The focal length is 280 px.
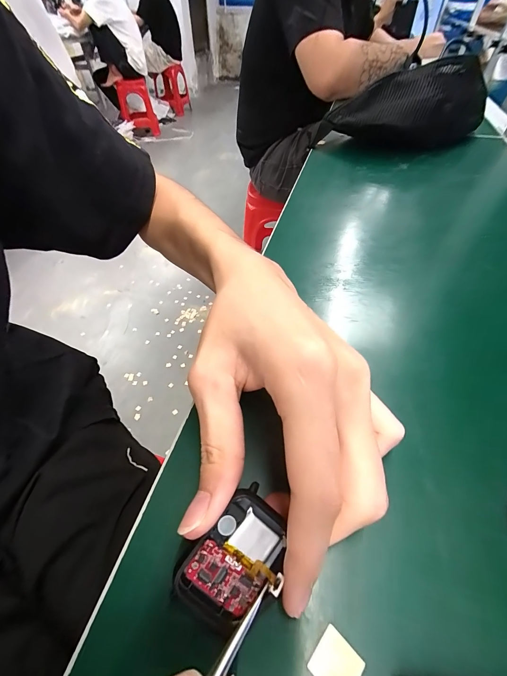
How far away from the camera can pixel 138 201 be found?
271 mm

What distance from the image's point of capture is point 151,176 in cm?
28.2

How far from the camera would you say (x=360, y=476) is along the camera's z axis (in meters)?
0.107

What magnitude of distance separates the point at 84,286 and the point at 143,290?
0.366m

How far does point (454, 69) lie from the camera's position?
416mm

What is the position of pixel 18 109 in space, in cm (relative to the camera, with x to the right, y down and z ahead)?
(-15.5, -15.1, 18.6)

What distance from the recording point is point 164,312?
4.233 feet

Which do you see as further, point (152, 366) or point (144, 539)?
point (152, 366)

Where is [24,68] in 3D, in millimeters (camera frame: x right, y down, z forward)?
(-150, -176, 184)

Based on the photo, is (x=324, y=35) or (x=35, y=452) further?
(x=324, y=35)

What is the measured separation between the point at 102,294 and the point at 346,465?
62.20 inches

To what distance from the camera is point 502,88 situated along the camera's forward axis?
1.596 metres

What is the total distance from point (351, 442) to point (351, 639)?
0.243ft

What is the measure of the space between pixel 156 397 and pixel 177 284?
0.661 metres

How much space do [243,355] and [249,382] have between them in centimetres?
1.3

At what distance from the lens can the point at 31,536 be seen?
0.256 meters

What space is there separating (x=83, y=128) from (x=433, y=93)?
17.89 inches

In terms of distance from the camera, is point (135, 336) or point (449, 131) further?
point (135, 336)

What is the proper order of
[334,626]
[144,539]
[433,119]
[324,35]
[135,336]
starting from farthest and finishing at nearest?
[135,336], [324,35], [433,119], [144,539], [334,626]

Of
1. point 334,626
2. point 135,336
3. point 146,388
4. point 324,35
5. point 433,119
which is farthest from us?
point 135,336

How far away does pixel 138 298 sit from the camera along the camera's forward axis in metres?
1.356

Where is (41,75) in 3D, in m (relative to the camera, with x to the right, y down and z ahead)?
(-0.147, -0.182, 0.195)

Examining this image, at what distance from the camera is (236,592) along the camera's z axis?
110 millimetres
